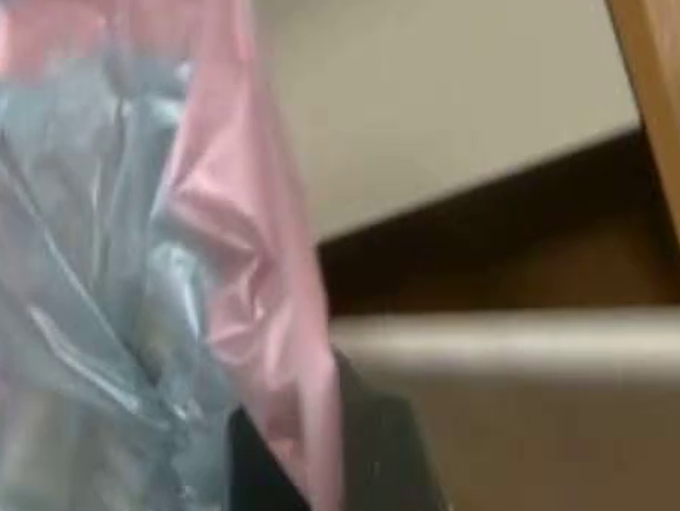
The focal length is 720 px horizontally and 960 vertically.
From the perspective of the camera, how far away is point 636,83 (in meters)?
0.346

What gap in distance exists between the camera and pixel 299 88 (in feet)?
1.301

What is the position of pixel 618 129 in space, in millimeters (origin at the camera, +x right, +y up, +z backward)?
(132, 45, -367)

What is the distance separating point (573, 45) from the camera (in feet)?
1.145

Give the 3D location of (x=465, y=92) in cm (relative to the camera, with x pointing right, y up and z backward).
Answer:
(6.2, 6.1, -37.7)

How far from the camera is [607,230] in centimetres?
64.4

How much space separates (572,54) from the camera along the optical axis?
1.152 feet

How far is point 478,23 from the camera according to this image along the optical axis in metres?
0.354

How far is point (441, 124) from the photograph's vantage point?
1.283 feet

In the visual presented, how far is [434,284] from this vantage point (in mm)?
720

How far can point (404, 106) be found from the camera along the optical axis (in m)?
0.390
